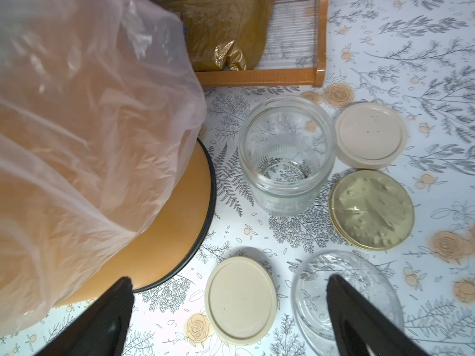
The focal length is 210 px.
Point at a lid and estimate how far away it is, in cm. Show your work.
Location: (240, 290)
Edges: (205, 304), (276, 296)
Size in pixels = √((276 − 205)² + (304 − 296)²) = 71 px
Actual size ≈ 7.8 cm
Distance = focal length × actual size ÷ size in pixels = 210 × 7.8 ÷ 71 = 23.1 cm
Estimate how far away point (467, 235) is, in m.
0.23
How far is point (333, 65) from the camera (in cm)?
32.4
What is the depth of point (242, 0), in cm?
32.9
